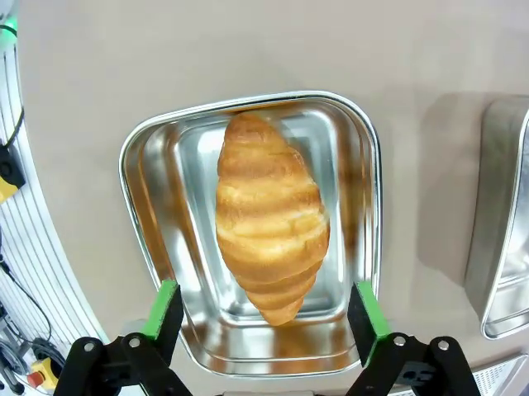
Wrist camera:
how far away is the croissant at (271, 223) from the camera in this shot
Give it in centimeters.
~15.5 cm
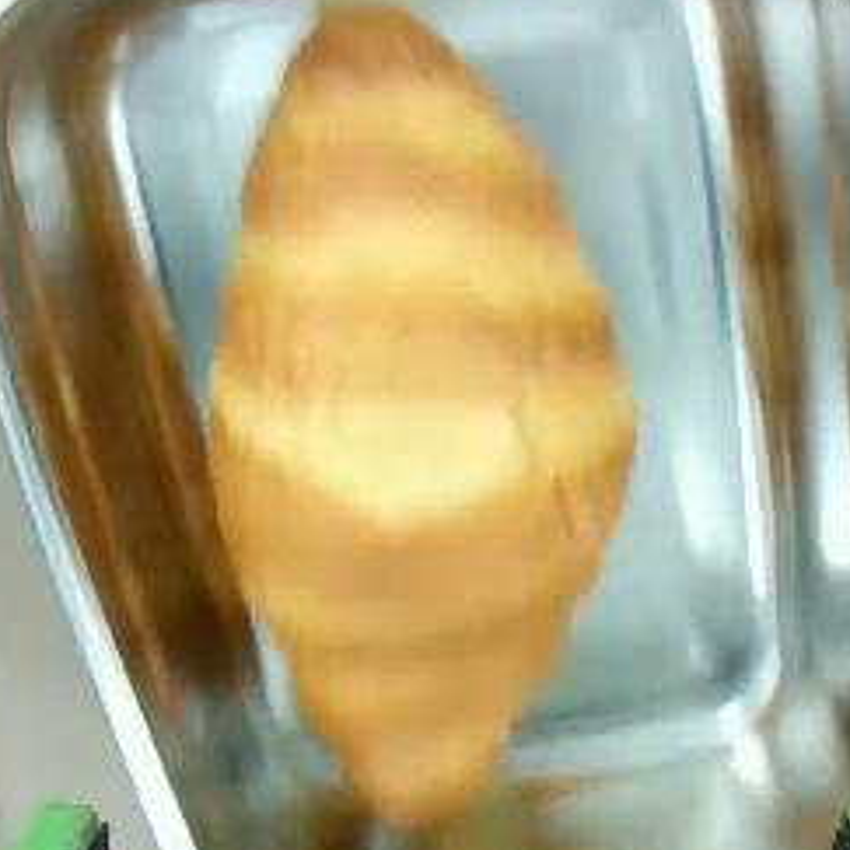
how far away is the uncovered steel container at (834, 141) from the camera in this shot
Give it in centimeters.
~17.8 cm
